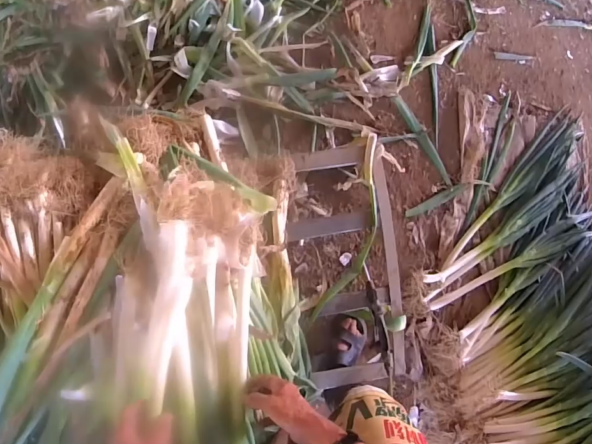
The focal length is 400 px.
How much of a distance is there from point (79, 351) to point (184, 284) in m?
0.200

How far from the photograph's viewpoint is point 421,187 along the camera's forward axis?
1.184 metres

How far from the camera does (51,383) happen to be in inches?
18.69

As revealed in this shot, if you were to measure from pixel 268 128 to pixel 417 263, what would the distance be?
593 mm

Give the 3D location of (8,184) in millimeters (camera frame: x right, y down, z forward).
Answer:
(-446, -62, 497)

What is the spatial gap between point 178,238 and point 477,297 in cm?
105.3

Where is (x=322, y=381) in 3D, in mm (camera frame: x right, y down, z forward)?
(76, 355, 846)

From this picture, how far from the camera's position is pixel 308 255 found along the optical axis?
112.7 cm

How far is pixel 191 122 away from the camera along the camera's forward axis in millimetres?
733

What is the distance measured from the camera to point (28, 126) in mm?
970

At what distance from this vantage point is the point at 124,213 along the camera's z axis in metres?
0.542

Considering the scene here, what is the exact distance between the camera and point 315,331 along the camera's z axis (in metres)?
1.115

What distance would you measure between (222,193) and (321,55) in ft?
2.437

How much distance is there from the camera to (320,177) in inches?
44.15

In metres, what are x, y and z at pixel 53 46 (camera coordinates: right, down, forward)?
(-0.669, -0.524, 0.899)

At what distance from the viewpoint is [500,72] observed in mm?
1224

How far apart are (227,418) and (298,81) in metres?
0.908

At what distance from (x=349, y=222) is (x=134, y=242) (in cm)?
52.2
